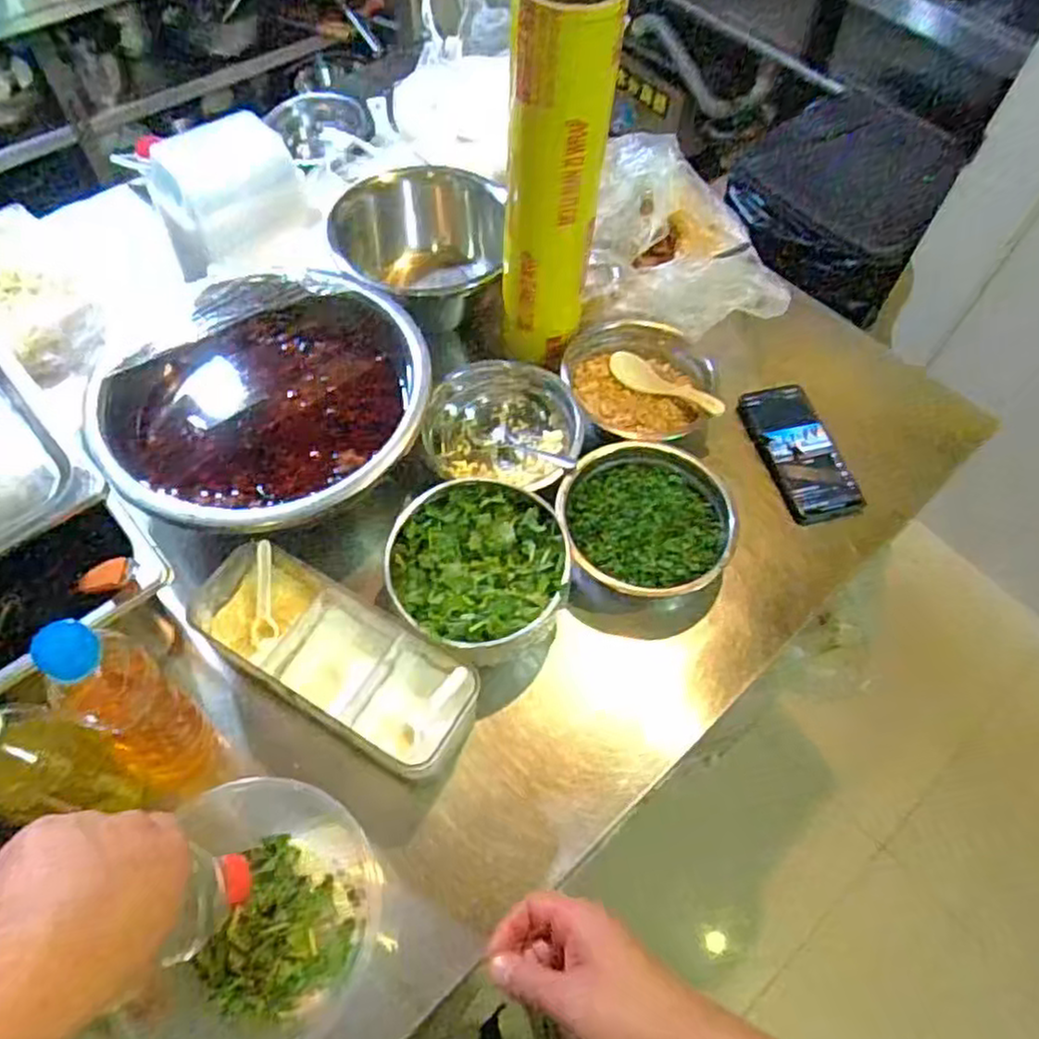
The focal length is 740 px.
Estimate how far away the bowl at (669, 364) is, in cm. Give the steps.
Edges: (559, 374), (714, 374)
Real size ≈ 16.4 cm
Size in pixels = 714 − 559 = 155 px
Distance = focal length × real size ÷ size in pixels = 740 × 16.4 ÷ 155 = 78.3 cm
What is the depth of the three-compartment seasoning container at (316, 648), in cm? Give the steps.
Edges: (207, 579), (462, 745)
Real size ≈ 24.9 cm
Size in pixels = √((462 − 207)² + (745 − 579)²) = 304 px
Distance = focal length × real size ÷ size in pixels = 740 × 24.9 ÷ 304 = 60.6 cm
